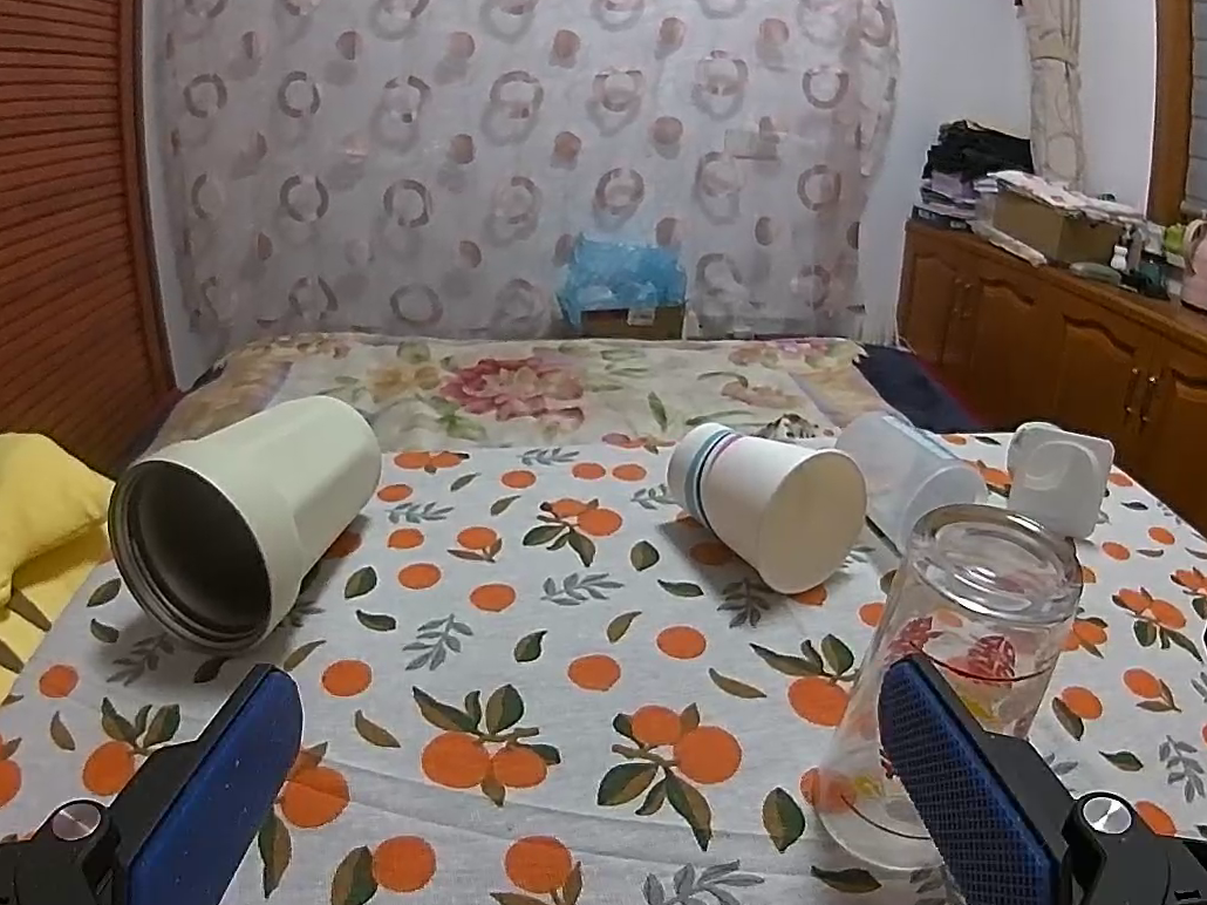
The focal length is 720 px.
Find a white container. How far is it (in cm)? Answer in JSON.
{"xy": [784, 504], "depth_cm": 30.5}
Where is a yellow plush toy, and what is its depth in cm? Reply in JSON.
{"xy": [29, 494], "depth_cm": 45.8}
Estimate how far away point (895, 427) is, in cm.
36.9
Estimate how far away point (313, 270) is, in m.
2.046
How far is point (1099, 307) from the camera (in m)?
1.350
